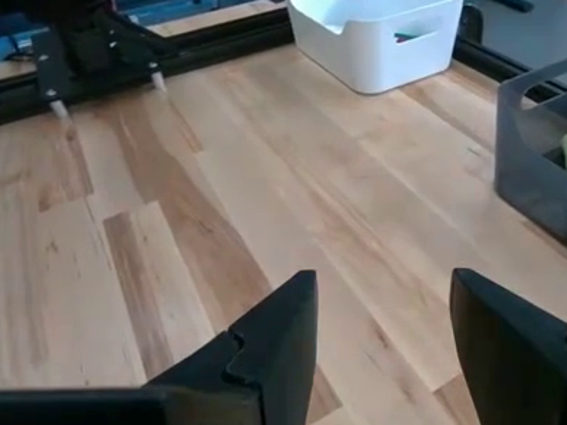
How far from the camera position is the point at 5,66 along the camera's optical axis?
2.102 ft

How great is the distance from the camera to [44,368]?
296mm

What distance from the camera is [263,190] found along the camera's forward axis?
39.2 cm

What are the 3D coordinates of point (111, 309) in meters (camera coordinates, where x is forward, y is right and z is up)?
(0.322, -0.110, -0.063)

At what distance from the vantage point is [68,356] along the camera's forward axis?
299 millimetres

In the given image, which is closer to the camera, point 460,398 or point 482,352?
point 482,352

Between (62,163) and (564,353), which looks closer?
(564,353)

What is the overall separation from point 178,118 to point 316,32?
17.8cm

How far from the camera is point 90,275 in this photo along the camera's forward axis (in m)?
0.35

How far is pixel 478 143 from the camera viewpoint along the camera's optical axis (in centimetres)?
40.0

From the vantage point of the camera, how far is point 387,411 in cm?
24.0

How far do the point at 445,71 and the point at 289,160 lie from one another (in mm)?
224

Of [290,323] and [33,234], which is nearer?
[290,323]

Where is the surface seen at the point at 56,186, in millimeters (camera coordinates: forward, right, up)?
(436, -195, 23)

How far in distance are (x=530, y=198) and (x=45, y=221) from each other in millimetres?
374

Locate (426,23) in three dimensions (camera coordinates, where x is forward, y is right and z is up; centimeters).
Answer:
(45.3, 14.3, 19.0)

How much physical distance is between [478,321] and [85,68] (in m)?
0.55

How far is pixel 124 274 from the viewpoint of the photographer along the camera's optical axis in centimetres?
34.4

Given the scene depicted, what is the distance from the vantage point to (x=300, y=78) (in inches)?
20.94

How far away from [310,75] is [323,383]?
1.227 ft

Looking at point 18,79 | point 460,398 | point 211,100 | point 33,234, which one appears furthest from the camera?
point 18,79

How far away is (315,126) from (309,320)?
0.38 meters

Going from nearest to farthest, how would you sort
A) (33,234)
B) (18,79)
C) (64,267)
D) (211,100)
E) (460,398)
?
(460,398), (64,267), (33,234), (211,100), (18,79)
